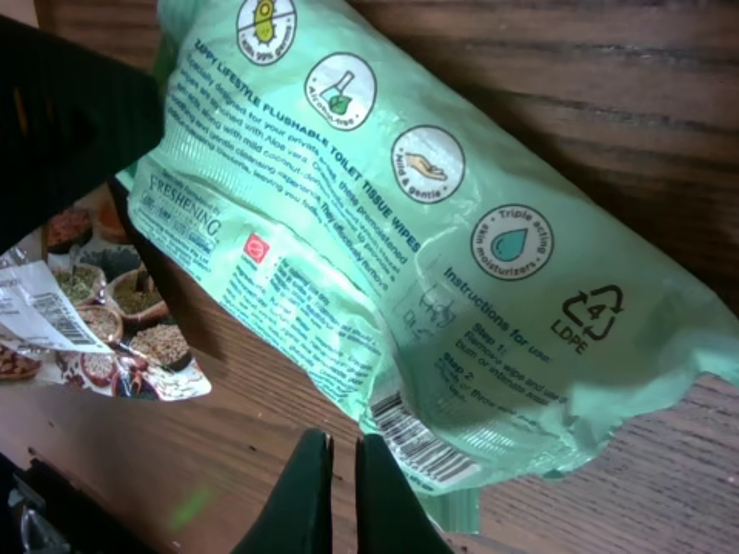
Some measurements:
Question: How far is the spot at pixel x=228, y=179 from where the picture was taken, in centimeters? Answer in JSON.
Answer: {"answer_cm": 10.6}

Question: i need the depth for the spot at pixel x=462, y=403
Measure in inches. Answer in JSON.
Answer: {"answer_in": 3.7}

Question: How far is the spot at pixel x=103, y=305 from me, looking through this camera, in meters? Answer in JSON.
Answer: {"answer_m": 0.162}

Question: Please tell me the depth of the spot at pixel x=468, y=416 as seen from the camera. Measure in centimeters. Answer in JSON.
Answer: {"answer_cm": 9.5}

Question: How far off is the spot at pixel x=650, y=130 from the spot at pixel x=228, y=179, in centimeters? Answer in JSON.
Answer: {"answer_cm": 8.0}

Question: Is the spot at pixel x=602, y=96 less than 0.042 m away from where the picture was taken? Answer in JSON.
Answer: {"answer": false}

